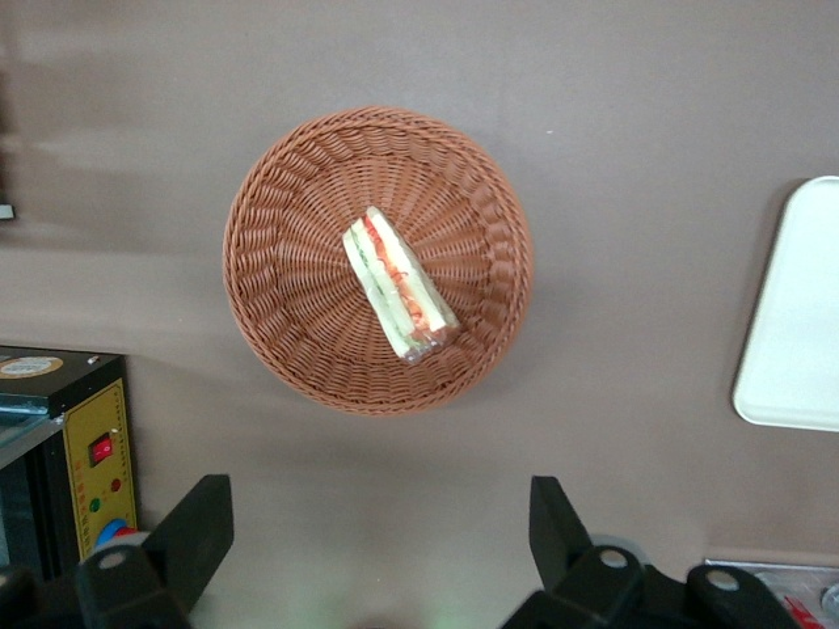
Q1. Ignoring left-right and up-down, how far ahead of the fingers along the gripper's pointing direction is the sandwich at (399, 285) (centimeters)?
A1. 28.9 cm.

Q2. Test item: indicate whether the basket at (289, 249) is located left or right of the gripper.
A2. Left.

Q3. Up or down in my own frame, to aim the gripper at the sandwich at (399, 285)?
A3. Up.

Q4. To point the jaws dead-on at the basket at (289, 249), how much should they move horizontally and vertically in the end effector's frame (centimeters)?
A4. Left by 12.3 cm, up by 6.5 cm.

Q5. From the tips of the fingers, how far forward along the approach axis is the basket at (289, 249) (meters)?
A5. 0.374 m.

